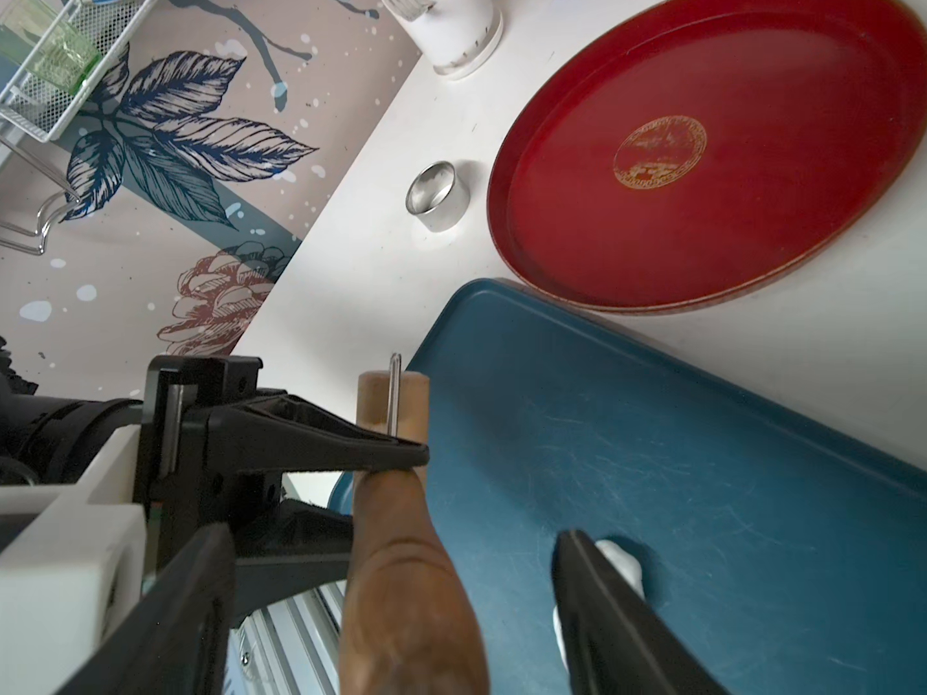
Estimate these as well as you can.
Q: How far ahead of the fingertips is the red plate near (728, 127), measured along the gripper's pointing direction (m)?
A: Counting only the direction the gripper points, the red plate near (728, 127) is ahead of the jaw tips by 0.301 m.
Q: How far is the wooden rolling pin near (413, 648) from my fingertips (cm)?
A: The gap between the jaw tips and the wooden rolling pin near (413, 648) is about 2.7 cm.
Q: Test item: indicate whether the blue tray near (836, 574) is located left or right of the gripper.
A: The blue tray near (836, 574) is positioned to the gripper's right.
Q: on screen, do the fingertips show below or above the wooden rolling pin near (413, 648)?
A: The fingertips appear above the wooden rolling pin near (413, 648) in the photo.
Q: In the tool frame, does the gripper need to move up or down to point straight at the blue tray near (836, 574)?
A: For pointing at the blue tray near (836, 574), the required vertical shift in the gripper's own frame is down.
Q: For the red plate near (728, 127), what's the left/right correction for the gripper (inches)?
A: The left/right displacement of the red plate near (728, 127) relative to the tool tip is 9.6 in to the right.
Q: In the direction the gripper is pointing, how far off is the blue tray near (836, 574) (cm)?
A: The remaining forward travel before the fingers are even with the blue tray near (836, 574) is 7.1 cm.
